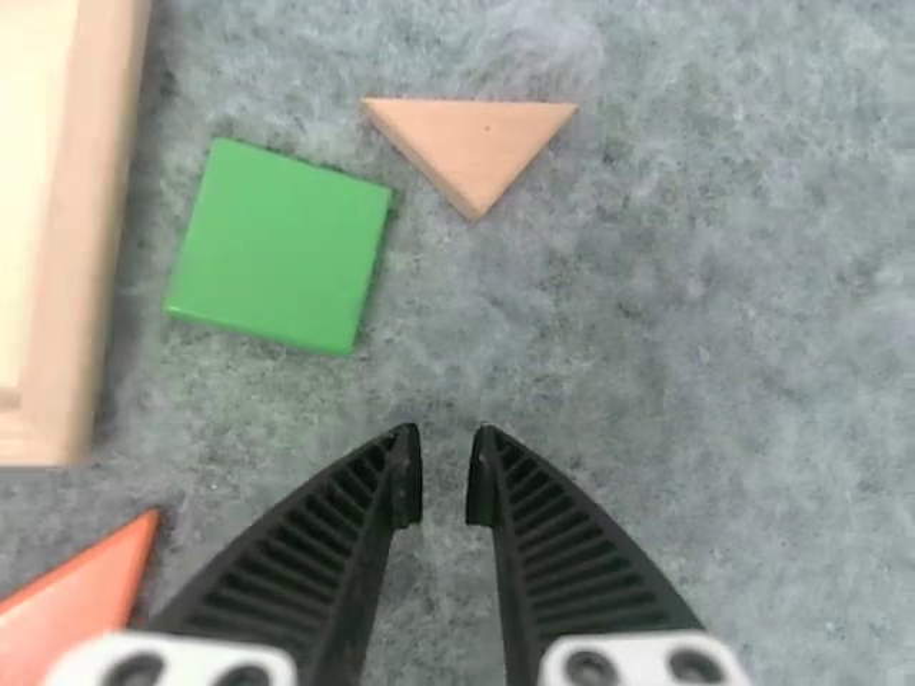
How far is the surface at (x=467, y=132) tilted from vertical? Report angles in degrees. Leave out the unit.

89

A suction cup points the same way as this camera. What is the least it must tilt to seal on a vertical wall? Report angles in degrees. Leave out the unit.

76

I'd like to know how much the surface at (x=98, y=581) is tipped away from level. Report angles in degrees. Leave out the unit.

4

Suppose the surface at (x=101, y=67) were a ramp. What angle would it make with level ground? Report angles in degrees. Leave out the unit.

26

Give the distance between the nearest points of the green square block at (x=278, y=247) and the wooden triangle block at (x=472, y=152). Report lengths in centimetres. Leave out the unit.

0.9

